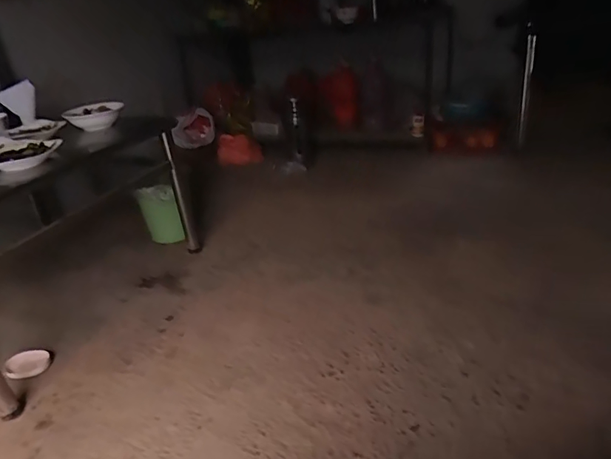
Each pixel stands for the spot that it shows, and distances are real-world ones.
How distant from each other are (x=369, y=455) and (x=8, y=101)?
183.2 cm

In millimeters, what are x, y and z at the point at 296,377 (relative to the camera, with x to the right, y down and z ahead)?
(-22, 385, 1191)

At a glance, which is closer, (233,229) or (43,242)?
(43,242)

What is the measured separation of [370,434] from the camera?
101.8cm

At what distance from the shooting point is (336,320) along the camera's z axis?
1368mm

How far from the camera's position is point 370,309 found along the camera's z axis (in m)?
1.387

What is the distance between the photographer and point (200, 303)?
155.5 centimetres

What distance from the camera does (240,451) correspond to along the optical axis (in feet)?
3.318

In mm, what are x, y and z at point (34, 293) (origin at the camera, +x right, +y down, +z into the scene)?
(-928, 219, 1572)

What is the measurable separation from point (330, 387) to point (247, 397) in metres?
0.208

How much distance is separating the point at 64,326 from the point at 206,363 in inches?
23.01

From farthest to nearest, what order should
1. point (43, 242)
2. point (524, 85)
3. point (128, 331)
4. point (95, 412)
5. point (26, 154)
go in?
point (524, 85), point (43, 242), point (128, 331), point (26, 154), point (95, 412)

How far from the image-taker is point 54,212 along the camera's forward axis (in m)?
2.114

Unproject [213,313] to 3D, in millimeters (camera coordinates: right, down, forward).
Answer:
(-296, 270, 1475)

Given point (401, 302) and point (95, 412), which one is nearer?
point (95, 412)

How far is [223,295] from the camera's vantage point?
157.2 centimetres

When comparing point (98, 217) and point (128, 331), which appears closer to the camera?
point (128, 331)

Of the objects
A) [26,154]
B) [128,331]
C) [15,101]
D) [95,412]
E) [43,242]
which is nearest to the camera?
[95,412]

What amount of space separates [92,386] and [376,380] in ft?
2.473

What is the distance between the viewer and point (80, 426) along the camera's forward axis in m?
1.113

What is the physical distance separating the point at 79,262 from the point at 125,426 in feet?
2.688

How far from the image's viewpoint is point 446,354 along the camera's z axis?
3.992 feet

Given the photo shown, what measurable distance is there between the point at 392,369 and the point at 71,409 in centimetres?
82.5
